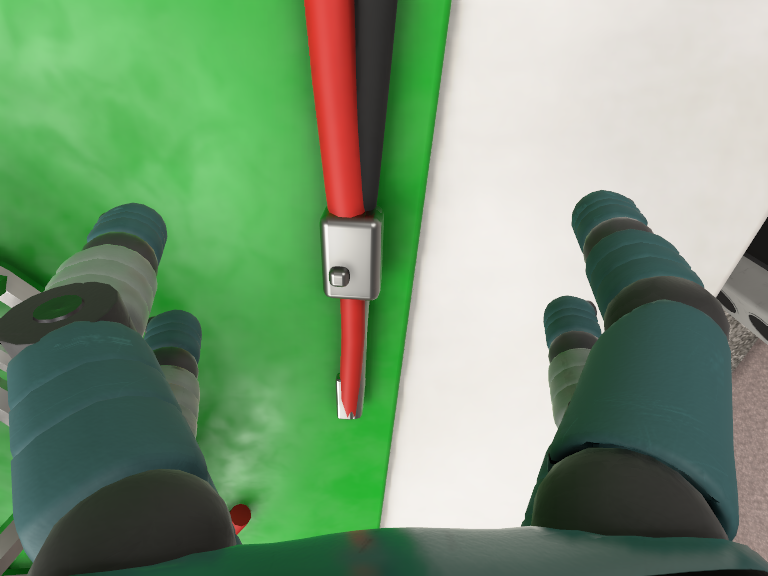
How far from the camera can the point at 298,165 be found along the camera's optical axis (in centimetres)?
22.9

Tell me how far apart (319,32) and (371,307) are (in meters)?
0.168

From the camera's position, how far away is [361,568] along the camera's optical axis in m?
0.033

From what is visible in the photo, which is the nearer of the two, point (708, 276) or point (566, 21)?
point (566, 21)

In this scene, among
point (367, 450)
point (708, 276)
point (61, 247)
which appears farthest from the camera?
point (367, 450)

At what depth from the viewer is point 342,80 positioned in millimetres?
184

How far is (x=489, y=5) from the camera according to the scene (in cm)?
19.9

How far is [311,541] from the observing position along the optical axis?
0.130 ft

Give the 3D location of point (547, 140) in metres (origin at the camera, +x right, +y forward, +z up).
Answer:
(0.095, 0.237, 0.086)

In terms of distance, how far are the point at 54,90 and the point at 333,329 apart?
20.4cm

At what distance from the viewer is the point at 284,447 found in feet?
1.210

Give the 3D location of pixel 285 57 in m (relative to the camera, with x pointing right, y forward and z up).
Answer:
(-0.048, 0.199, 0.113)

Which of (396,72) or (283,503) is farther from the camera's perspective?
(283,503)

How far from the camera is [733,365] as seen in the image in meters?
1.479

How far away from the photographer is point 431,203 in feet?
0.838

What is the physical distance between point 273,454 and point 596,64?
0.381 metres

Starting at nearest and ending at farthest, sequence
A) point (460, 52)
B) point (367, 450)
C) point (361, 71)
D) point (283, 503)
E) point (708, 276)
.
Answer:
1. point (361, 71)
2. point (460, 52)
3. point (708, 276)
4. point (367, 450)
5. point (283, 503)

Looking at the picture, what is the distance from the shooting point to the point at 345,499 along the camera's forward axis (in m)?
0.421

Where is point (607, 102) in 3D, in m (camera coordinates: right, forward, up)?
(0.125, 0.227, 0.104)

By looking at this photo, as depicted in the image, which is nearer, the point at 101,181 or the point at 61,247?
the point at 101,181

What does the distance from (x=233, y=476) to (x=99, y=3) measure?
373mm

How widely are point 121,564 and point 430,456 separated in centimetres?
39.8

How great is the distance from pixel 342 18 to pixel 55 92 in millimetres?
151
